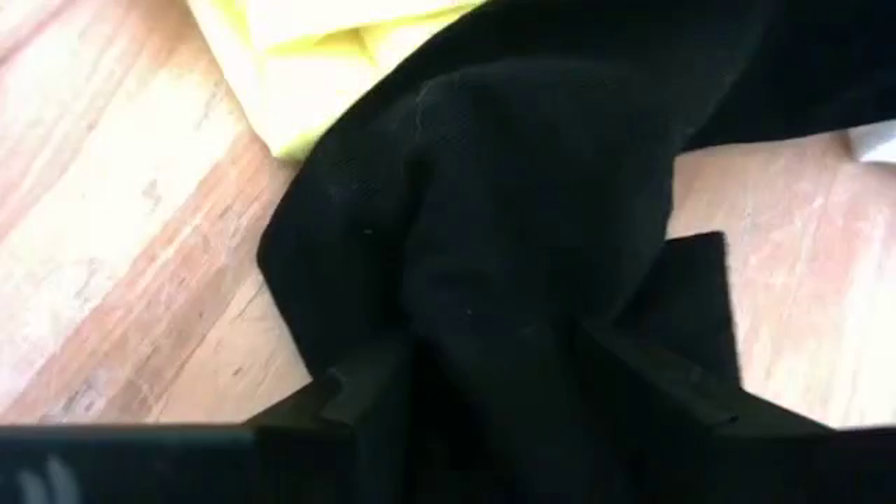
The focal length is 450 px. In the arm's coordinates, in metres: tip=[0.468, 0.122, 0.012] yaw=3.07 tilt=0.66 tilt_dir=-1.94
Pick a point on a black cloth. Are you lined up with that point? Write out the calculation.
Black cloth: pixel (465, 231)
Spot straight below the gripper: (492, 330)
Gap right in the image ≈ -0.011 m
Gap up in the image ≈ 0.018 m
Image right, in the arm's axes = (cos(yaw), sin(yaw)) = (cos(3.07), sin(3.07)) = (-0.997, 0.072)
Image up, in the arm's axes = (-sin(yaw), cos(yaw)) = (-0.072, -0.997)
Move = gap right * image right + gap up * image up = -0.011 * (-0.997, 0.072) + 0.018 * (-0.072, -0.997) = (0.010, -0.019) m
New position = tip + move = (0.468, 0.122) + (0.010, -0.019) = (0.478, 0.103) m
Distance to move = sqrt(0.010^2 + (-0.019)^2) = 0.021 m
Lined up (within 0.02 m)? 0.021 >= 0.02, so no
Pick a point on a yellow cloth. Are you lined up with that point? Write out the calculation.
Yellow cloth: pixel (303, 51)
Spot straight below the gripper: (492, 330)
Gap right in the image ≈ -0.048 m
Gap up in the image ≈ 0.061 m
Image right, in the arm's axes = (cos(yaw), sin(yaw)) = (cos(3.07), sin(3.07)) = (-0.997, 0.072)
Image up, in the arm's axes = (-sin(yaw), cos(yaw)) = (-0.072, -0.997)
Move = gap right * image right + gap up * image up = -0.048 * (-0.997, 0.072) + 0.061 * (-0.072, -0.997) = (0.043, -0.064) m
New position = tip + move = (0.468, 0.122) + (0.043, -0.064) = (0.511, 0.058) m
Distance to move = sqrt(0.043^2 + (-0.064)^2) = 0.077 m
Lined up (within 0.02 m)? 0.077 >= 0.02, so no
